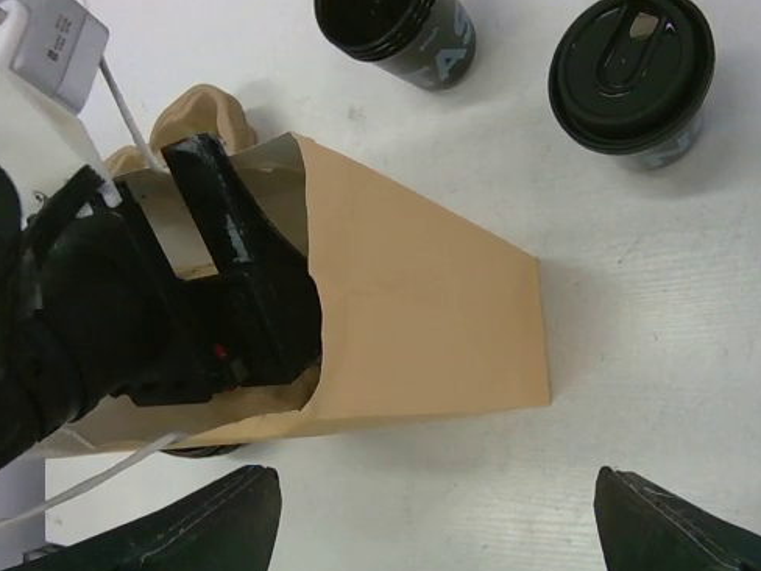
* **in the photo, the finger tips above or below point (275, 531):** above
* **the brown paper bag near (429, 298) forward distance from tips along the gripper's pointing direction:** 14 centimetres
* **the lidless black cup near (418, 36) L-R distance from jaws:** left by 1 centimetre
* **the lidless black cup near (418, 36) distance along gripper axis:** 35 centimetres
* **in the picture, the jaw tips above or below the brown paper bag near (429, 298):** below
